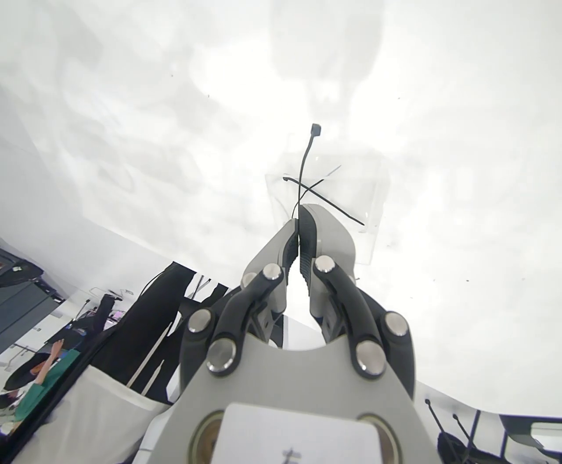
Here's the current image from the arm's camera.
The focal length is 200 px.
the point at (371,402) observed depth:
0.052 metres.
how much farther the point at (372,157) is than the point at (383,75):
0.034 metres.
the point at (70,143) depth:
0.246 metres.
